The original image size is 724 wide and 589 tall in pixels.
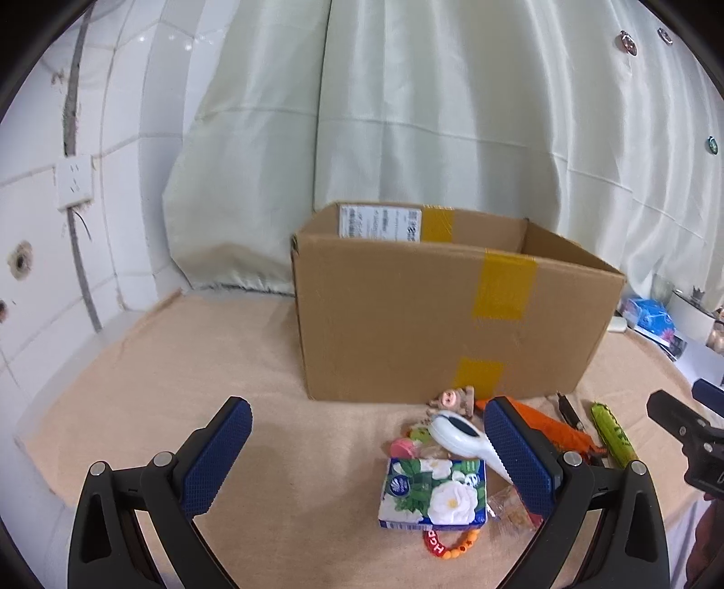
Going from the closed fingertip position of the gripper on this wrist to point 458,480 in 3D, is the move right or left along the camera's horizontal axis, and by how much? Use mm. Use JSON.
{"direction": "right", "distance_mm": 64}

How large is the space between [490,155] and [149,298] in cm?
66.7

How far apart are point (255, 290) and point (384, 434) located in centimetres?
39.0

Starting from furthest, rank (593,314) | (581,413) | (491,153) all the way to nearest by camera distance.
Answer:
(491,153)
(581,413)
(593,314)

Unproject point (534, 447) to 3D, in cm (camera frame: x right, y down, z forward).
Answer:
(5.0, 3.9, 6.7)

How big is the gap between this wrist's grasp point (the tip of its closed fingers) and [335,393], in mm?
149

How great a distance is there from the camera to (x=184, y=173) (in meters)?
0.311

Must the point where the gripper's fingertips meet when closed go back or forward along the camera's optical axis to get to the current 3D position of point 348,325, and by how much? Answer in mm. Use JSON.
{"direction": "forward", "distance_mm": 100}

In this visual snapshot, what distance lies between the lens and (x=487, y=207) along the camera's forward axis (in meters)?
0.426

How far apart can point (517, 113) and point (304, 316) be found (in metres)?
0.439

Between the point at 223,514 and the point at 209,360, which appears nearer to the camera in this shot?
the point at 223,514

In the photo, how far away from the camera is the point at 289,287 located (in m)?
0.506

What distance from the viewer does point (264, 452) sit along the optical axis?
0.215m

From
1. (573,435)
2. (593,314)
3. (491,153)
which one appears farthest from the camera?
(491,153)

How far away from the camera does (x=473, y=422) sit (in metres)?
0.256

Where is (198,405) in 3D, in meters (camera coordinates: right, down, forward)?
(-0.182, 0.095, 0.250)

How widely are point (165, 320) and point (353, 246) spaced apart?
38.7 centimetres

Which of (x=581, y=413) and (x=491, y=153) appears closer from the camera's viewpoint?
(x=581, y=413)

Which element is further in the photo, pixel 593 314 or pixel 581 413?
pixel 581 413

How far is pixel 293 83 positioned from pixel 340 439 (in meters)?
0.444

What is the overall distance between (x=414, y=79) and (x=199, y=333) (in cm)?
51.4

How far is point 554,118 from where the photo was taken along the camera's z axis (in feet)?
0.876

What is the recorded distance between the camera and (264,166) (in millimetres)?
338

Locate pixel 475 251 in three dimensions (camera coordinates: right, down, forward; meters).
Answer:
(0.082, -0.050, 0.196)

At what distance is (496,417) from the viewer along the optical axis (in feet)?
0.301

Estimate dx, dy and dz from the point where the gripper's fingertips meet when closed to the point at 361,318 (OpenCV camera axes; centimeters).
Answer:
(-0.5, -3.4, 9.7)

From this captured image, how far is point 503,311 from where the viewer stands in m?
0.220
